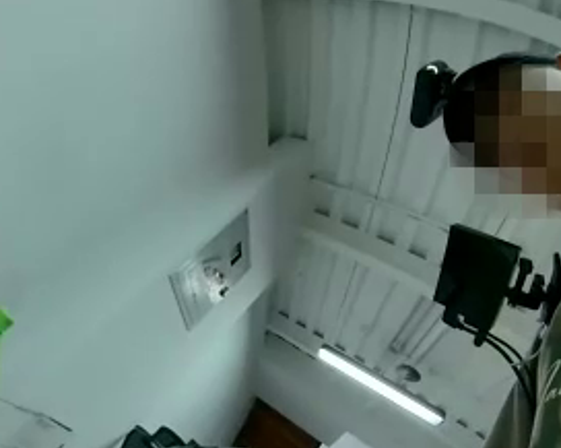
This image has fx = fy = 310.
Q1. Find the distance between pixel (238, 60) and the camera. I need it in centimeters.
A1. 160.4 cm

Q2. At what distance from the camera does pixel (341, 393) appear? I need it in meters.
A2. 3.400 m

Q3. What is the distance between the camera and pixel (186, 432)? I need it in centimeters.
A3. 262.9 cm

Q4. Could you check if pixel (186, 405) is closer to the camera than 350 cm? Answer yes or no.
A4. yes

